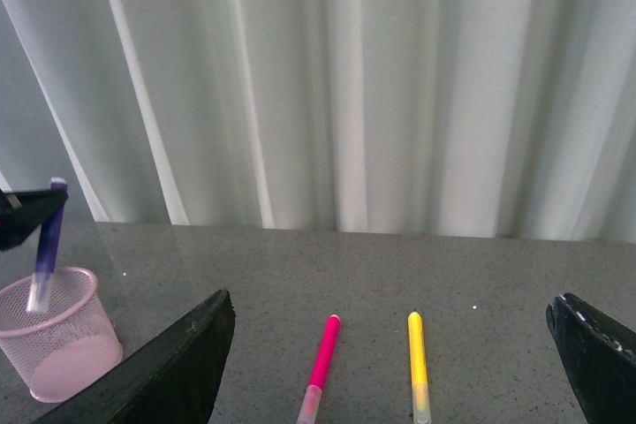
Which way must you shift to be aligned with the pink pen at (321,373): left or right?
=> Left for the pink pen at (321,373).
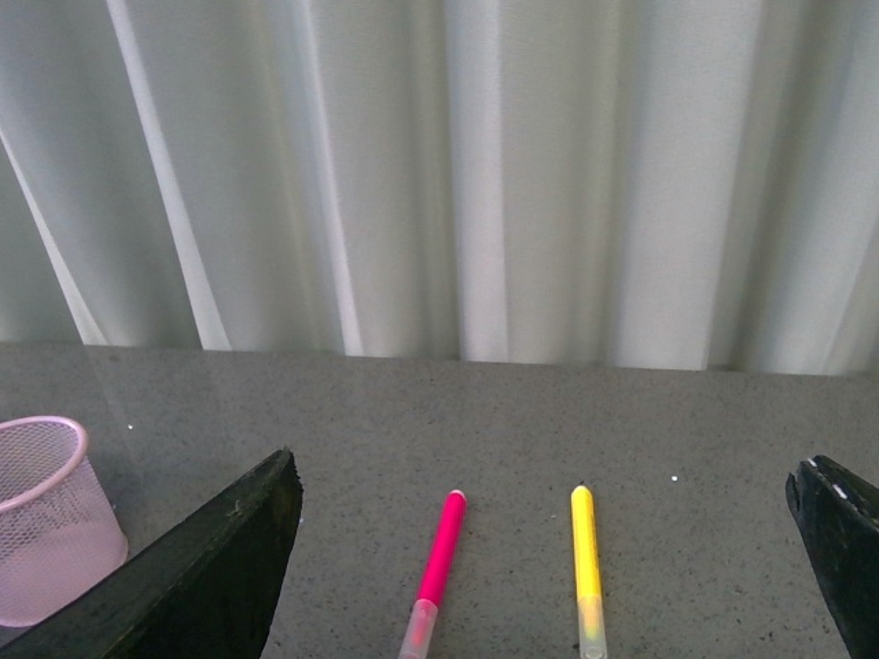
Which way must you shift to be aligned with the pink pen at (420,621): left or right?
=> Left for the pink pen at (420,621).
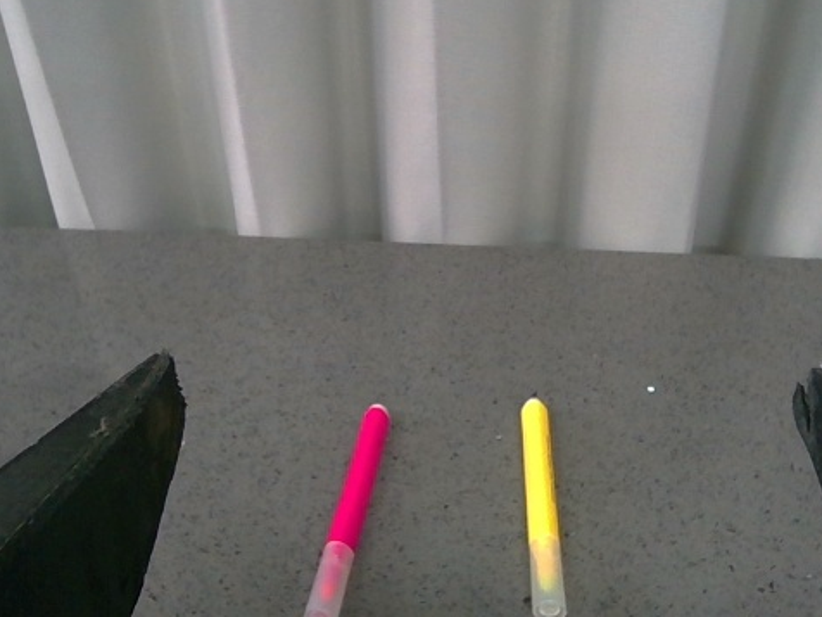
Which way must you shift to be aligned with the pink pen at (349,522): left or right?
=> Left for the pink pen at (349,522).
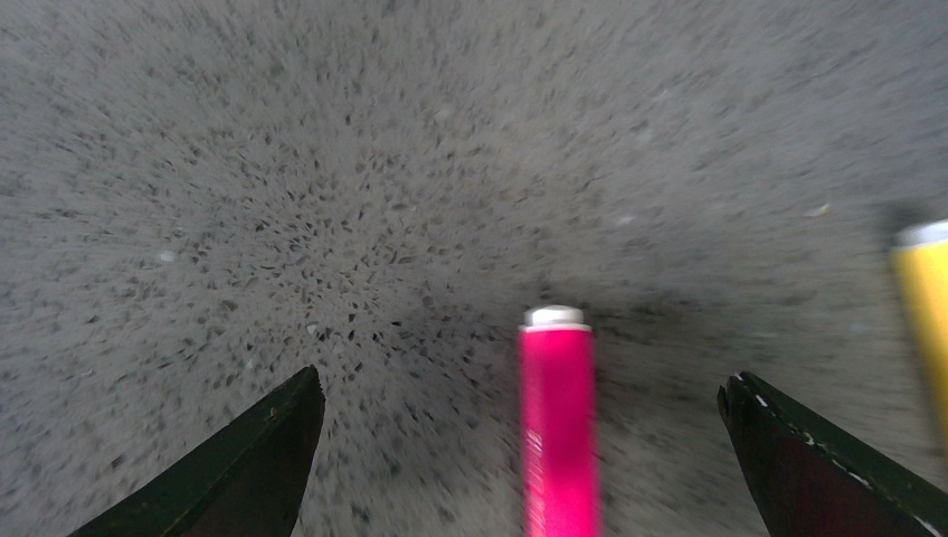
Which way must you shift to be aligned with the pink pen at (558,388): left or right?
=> Right for the pink pen at (558,388).
